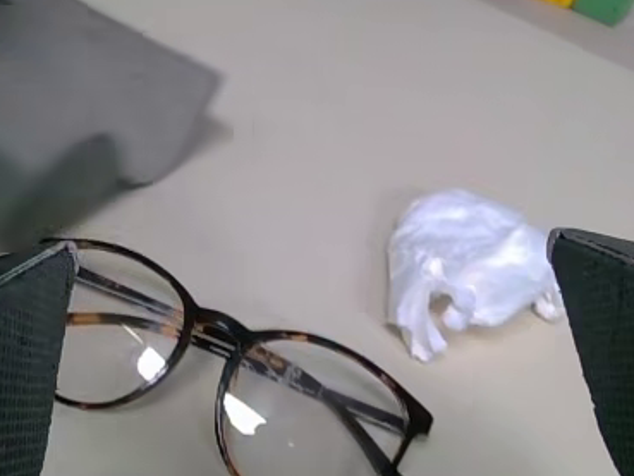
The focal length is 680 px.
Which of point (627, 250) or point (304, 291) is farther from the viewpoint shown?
point (304, 291)

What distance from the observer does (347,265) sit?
0.876 feet

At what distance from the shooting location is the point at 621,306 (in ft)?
0.28

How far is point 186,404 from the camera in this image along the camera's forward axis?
200mm

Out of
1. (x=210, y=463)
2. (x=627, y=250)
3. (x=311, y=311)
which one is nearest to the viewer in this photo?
(x=627, y=250)

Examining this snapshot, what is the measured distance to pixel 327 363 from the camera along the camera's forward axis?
226mm

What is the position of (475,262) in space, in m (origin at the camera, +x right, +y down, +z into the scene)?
(0.056, 0.008, 0.248)

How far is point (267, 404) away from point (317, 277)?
0.207ft

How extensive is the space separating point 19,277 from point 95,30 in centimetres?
24.3

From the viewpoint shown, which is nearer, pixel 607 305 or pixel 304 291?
pixel 607 305

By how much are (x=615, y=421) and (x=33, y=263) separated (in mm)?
76

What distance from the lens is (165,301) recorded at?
0.23m

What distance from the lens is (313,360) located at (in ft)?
0.74

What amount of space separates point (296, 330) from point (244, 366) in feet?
0.09

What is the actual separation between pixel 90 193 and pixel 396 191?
0.14 meters

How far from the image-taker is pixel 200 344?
0.712 feet

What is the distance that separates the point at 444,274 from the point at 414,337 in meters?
0.03

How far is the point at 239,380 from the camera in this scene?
0.692 feet

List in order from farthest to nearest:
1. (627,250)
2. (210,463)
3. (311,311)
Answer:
(311,311)
(210,463)
(627,250)

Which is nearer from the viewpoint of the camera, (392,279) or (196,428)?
(196,428)

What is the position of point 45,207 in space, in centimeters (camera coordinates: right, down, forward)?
(-9.2, -1.1, 22.4)

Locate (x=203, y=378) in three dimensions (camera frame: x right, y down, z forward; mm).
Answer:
(-35, 43, 208)

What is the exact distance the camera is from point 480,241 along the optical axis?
0.26m
